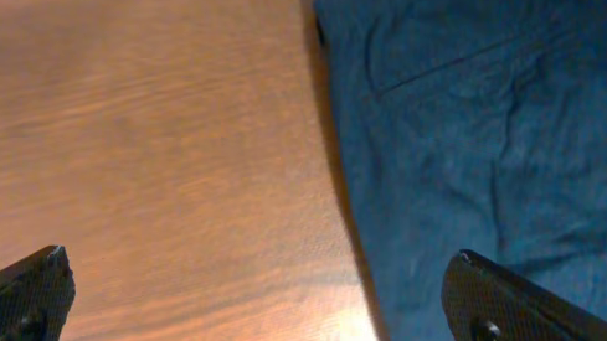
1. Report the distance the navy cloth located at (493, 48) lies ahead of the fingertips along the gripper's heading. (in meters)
0.232
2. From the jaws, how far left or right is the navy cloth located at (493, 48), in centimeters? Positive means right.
+18.0
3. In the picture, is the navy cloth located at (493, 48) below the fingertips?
no
